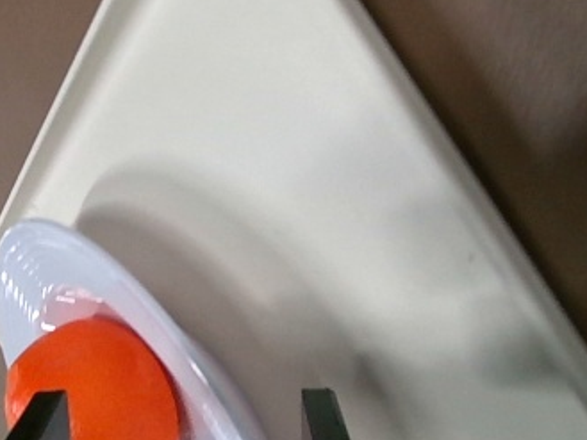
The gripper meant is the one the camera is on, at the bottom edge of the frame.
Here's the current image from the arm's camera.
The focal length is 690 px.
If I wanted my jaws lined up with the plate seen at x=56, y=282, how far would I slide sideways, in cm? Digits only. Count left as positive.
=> +5.8
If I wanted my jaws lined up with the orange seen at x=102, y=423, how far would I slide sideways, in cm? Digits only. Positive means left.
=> +3.3
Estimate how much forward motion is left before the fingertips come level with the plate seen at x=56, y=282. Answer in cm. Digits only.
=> 11.9
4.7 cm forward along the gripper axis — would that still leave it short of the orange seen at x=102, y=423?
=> Yes
